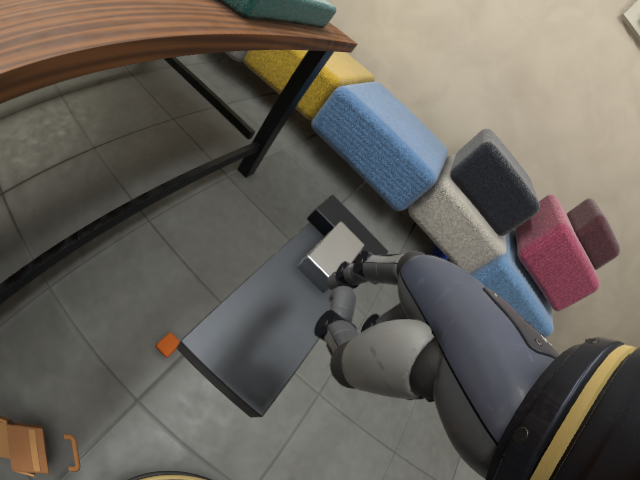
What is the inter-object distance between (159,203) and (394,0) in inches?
91.26

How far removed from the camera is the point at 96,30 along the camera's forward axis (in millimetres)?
326

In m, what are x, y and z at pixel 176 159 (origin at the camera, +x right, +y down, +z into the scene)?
(-0.711, -0.399, 1.379)

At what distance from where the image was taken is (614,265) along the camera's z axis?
1959 mm

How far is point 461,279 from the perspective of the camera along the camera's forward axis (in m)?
0.105

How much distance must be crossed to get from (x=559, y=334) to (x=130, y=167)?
4028 millimetres

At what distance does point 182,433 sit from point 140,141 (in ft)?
4.302

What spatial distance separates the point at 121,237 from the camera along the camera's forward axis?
1036 millimetres

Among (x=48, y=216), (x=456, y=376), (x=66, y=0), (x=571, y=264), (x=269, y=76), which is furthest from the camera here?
(x=269, y=76)

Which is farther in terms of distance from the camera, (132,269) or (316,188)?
(316,188)

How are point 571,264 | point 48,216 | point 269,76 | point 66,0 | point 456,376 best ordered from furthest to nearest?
point 269,76
point 571,264
point 48,216
point 66,0
point 456,376

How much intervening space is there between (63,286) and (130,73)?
4.664 feet

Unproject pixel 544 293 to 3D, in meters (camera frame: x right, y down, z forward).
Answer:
(1.476, 0.352, 1.632)

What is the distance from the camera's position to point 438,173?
1699 mm

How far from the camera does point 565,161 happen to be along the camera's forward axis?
6.193ft

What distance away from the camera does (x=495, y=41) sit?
5.688 ft

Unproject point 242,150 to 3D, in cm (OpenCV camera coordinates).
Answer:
(-35.1, -40.5, 132.5)

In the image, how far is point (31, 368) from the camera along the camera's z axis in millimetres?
612

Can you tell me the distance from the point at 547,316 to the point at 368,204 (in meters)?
1.495

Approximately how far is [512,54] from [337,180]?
5.608 feet

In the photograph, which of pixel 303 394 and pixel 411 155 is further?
pixel 411 155

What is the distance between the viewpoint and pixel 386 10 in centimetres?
199.7

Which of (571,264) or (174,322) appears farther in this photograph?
(571,264)
